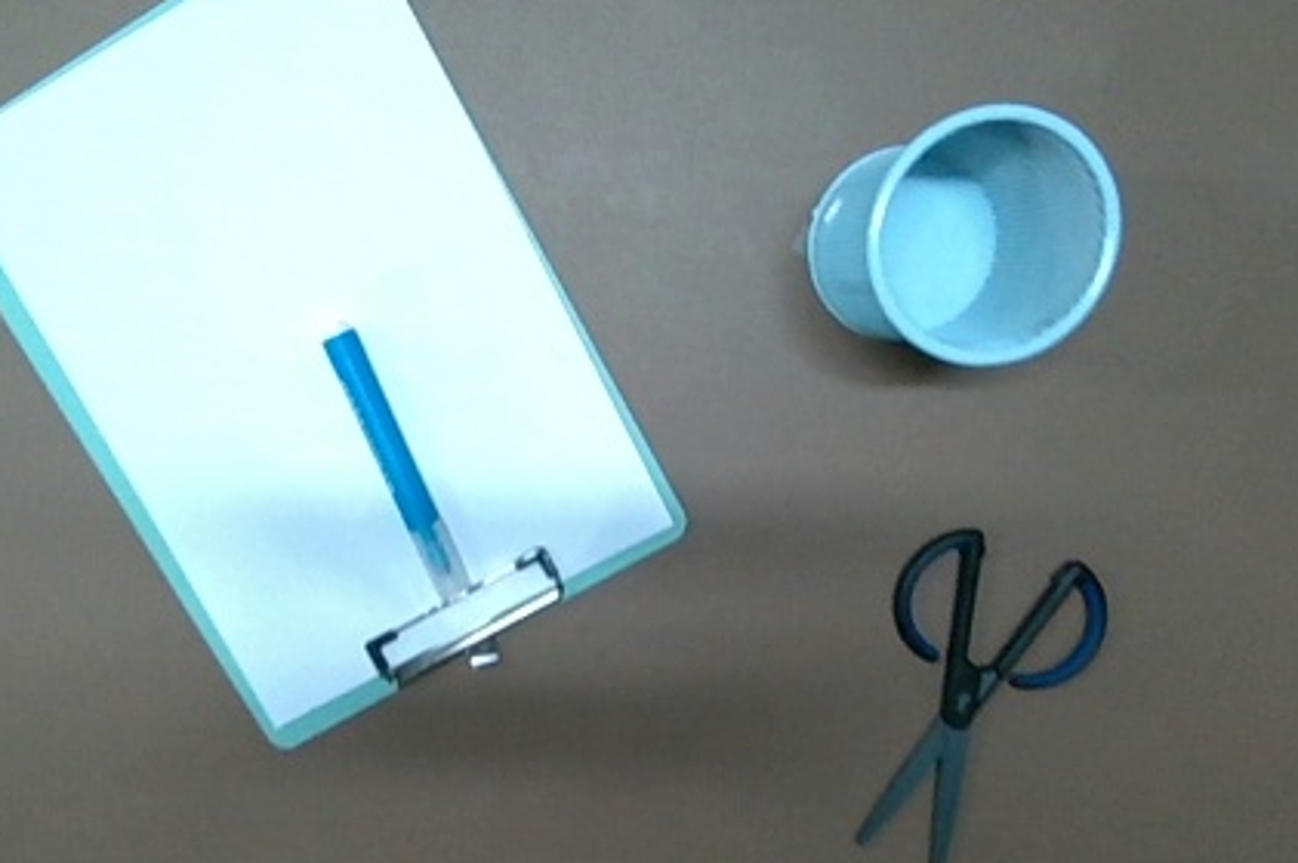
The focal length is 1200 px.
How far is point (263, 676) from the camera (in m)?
0.56
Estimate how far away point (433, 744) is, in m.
0.57
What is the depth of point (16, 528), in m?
0.55
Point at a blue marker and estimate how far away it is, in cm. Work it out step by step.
Position in the image: (433, 540)
Opposite edges: (339, 338), (458, 595)
Apparent span = √((458 − 339)² + (595 − 338)²) = 283 px
Real span ≈ 12.7 cm
Depth = focal length × real span / apparent span = 1200 × 12.7 / 283 = 53.9 cm
